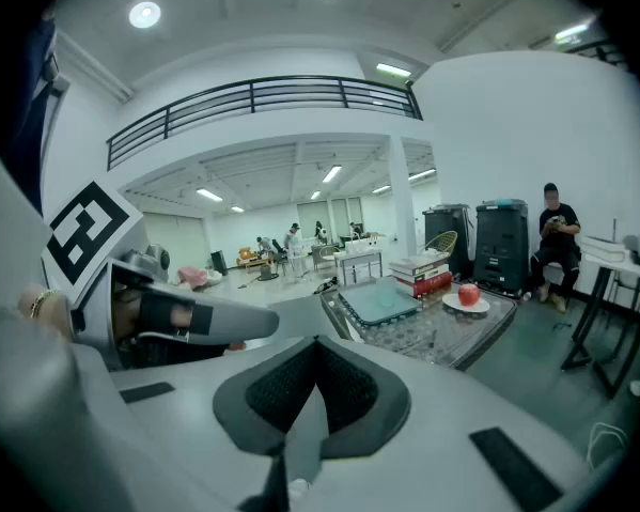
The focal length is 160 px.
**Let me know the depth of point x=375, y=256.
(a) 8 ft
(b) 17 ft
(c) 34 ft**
a

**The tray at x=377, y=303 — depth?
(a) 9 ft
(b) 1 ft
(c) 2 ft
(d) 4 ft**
c

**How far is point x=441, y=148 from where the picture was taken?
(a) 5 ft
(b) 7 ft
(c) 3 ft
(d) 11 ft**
b

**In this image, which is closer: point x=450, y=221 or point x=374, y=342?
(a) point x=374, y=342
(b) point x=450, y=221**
a

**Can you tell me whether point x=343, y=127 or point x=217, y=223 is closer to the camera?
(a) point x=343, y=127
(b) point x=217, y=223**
a

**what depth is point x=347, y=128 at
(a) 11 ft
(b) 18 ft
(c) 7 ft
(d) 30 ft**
c

